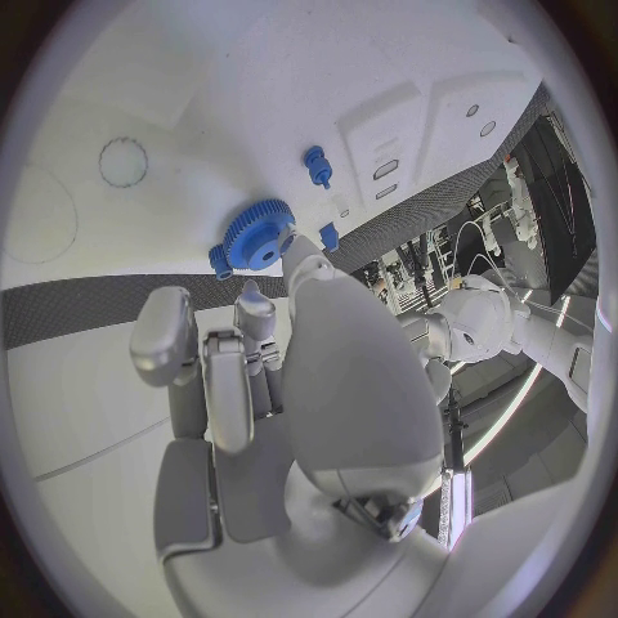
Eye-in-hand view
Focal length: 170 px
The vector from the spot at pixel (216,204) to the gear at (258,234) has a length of 1.4in.
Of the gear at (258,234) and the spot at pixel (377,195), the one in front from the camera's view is the gear at (258,234).
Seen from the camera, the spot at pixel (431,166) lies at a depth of 5.0in.
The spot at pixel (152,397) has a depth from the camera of 28.0in.
